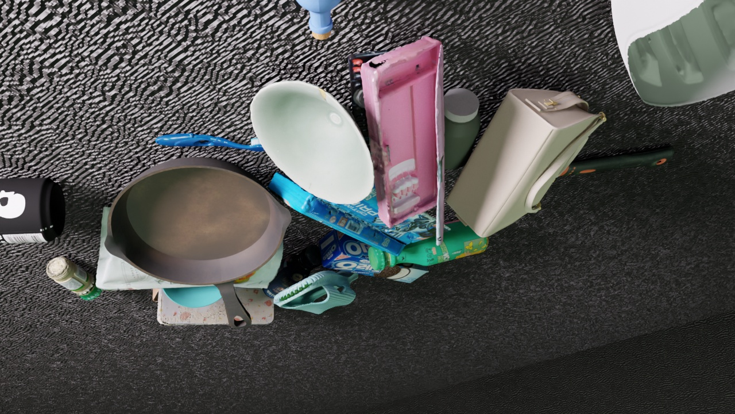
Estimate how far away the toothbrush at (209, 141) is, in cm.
64.8
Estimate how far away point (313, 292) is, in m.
0.93
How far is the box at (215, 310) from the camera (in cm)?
101.6
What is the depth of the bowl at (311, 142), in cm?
61.5
